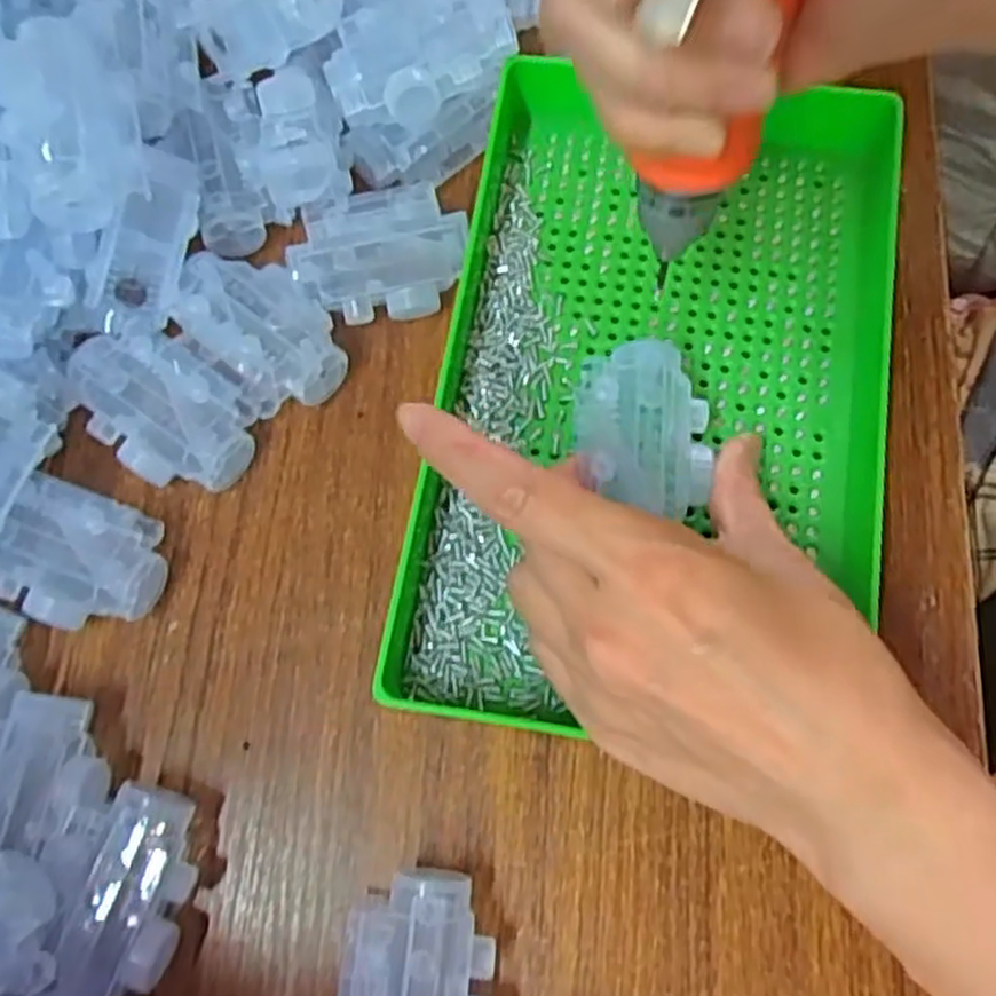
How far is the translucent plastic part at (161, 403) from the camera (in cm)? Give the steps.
Endpoints: (82, 343), (238, 480)
Physical span ≈ 7.6 cm
Span in the image = √((238 − 82)² + (480 − 343)²) = 208 px
Focal length ≈ 870 px
Distance from the camera = focal length × physical span ÷ span in the image = 870 × 7.6 ÷ 208 = 31.8 cm
